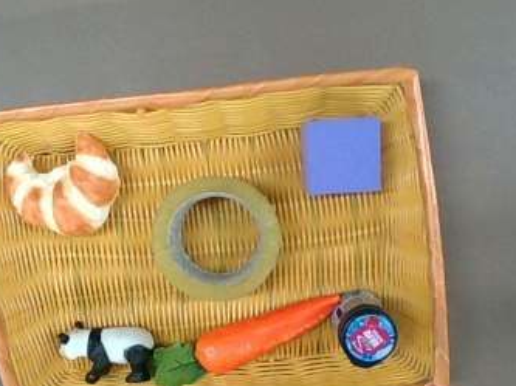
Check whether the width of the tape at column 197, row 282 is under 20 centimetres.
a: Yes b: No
a

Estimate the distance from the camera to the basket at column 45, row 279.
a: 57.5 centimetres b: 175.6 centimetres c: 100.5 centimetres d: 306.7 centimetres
a

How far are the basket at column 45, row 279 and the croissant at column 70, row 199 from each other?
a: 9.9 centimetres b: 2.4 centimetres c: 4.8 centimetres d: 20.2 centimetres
a

